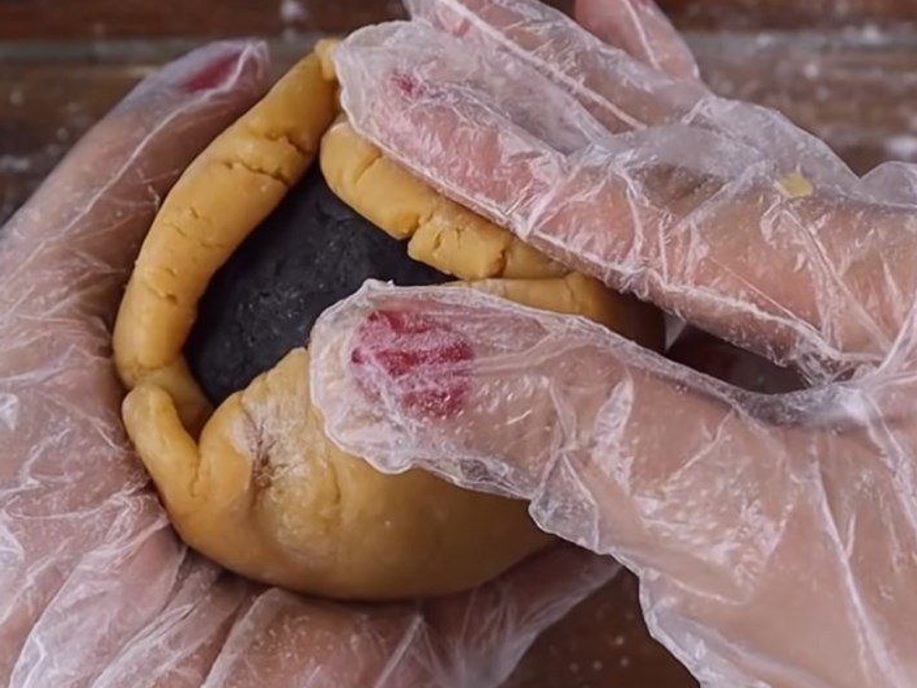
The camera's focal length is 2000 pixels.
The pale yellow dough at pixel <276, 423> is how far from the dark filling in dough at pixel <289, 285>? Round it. 1 inch
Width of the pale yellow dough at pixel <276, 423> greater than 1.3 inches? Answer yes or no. yes
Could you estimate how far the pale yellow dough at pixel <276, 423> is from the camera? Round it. 12 inches
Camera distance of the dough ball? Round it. 12 inches
